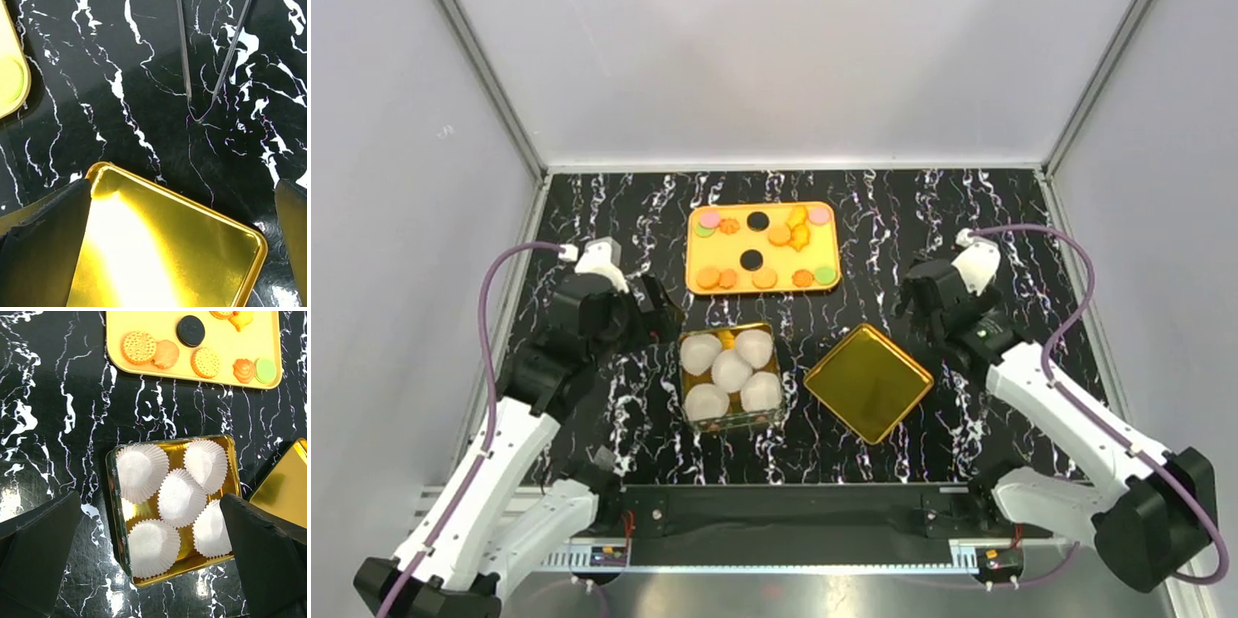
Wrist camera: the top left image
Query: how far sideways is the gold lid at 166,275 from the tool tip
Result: Left by 0.6 inches.
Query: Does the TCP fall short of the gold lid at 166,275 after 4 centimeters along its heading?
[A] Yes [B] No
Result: B
